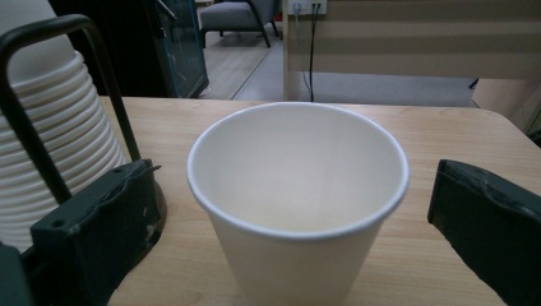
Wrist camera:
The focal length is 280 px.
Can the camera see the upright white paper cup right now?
Yep.
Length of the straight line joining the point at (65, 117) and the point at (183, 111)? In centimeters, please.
21.0 centimetres.
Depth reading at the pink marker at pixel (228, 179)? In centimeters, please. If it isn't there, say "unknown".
unknown
